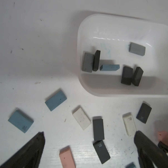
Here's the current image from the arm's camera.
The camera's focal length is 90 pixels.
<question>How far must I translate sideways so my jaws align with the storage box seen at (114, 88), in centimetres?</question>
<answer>right by 6.9 cm</answer>
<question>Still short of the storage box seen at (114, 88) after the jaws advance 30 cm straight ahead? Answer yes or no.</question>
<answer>no</answer>
